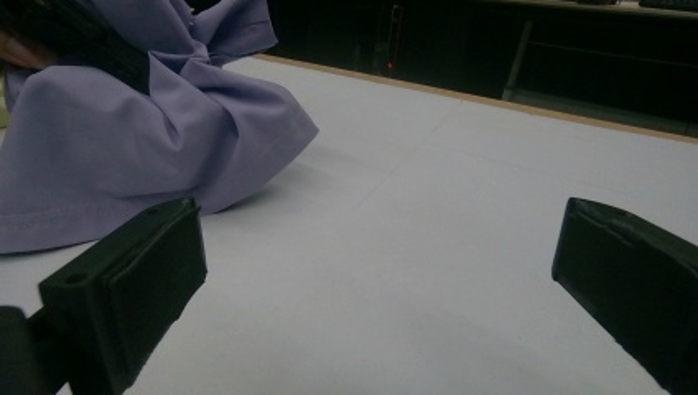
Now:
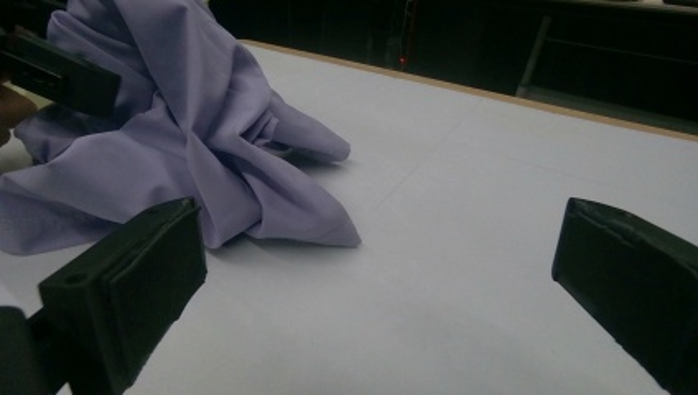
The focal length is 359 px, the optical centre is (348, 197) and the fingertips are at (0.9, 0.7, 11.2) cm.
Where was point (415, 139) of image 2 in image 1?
[395, 141]
